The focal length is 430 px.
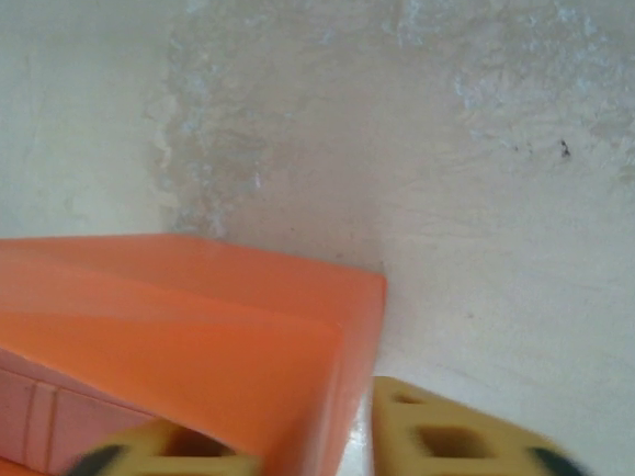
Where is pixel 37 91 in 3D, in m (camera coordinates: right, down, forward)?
(-0.212, -0.111, 0.329)

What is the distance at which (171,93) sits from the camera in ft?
0.979

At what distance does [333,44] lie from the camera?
26.7 cm

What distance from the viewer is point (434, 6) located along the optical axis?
0.250 metres

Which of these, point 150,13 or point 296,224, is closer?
point 296,224

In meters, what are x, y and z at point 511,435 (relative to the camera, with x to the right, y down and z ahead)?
(0.030, 0.031, 0.066)

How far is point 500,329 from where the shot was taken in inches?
9.78

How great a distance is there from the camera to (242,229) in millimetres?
289

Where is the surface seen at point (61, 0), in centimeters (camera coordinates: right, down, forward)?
(-18.8, -17.4, 31.9)

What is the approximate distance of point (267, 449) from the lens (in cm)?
6.4

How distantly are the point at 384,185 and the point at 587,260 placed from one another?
12.0cm

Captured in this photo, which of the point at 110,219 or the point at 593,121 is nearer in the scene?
the point at 593,121

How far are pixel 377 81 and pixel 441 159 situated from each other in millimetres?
61

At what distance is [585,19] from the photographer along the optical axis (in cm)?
23.0

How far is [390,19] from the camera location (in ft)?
0.844

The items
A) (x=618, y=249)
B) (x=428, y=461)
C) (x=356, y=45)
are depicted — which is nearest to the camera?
(x=428, y=461)

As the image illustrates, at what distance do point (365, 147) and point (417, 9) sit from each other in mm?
85

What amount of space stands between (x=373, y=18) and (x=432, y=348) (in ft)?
0.665

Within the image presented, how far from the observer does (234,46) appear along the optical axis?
0.934ft

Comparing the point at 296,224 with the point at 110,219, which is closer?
the point at 296,224

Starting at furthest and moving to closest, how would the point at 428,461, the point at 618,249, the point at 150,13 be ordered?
the point at 150,13, the point at 618,249, the point at 428,461

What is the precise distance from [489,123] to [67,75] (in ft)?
0.979

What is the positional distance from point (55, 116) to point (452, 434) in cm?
35.8
